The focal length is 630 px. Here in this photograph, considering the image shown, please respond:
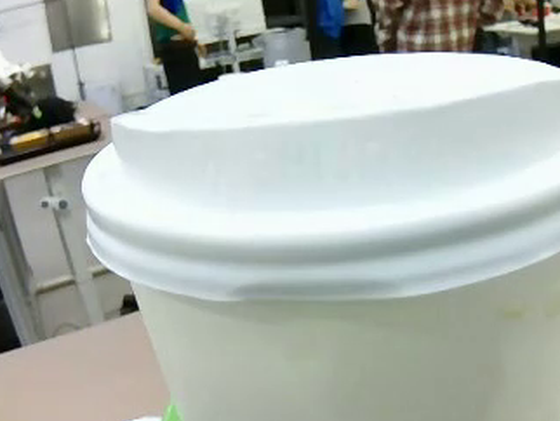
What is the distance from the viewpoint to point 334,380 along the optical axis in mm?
72

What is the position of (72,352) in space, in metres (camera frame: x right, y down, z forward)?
(-0.303, 0.205, 0.873)

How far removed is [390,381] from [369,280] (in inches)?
0.62

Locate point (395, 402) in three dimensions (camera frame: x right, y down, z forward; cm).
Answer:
(1.4, 2.3, 7.3)

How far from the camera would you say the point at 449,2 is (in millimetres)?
2347

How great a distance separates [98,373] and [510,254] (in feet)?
2.709

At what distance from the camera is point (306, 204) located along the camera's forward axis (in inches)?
2.61

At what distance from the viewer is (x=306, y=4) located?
627.5 cm

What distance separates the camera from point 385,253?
6.3cm

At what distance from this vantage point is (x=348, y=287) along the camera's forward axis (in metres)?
0.064

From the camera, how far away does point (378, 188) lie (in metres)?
0.065

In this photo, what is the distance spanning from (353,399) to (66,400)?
0.781 metres

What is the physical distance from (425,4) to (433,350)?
2.464 metres

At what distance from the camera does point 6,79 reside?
6.786 ft

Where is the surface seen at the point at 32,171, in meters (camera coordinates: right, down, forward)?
(-0.788, -0.120, 1.907)

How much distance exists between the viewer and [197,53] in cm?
434.7

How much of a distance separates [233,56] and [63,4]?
2000mm
